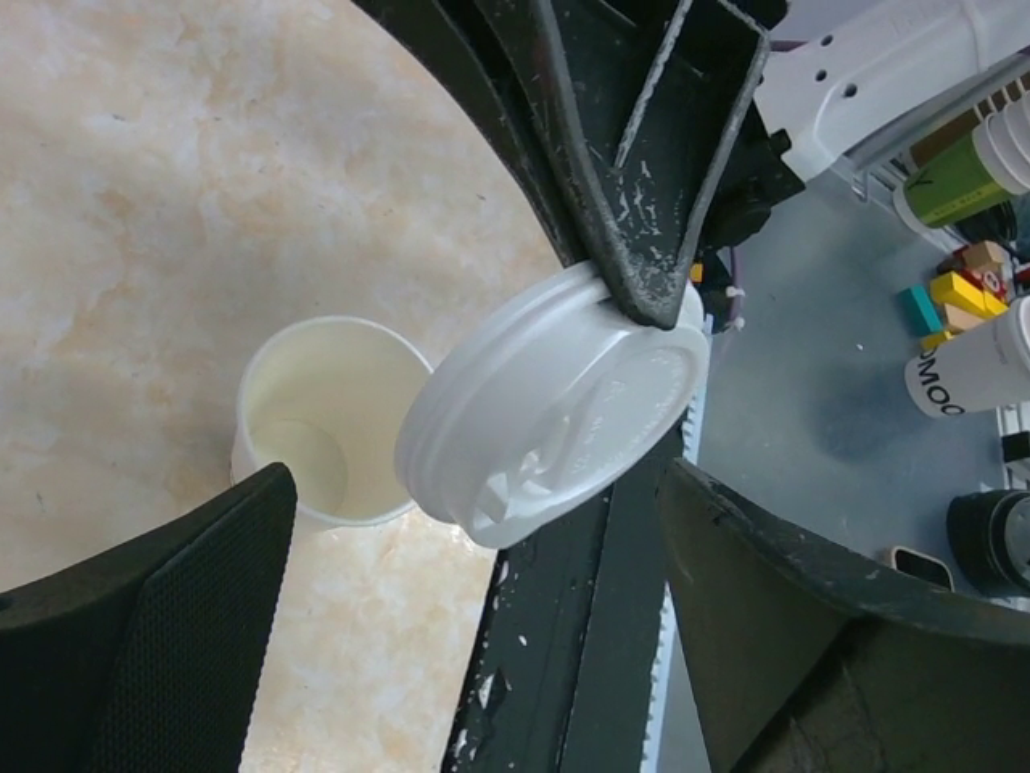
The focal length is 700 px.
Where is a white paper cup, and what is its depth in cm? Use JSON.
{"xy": [1024, 358], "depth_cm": 56.5}
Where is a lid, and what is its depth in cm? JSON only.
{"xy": [556, 395], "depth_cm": 14.4}
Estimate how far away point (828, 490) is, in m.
0.56
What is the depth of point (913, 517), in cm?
59.7
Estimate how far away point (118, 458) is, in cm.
33.8
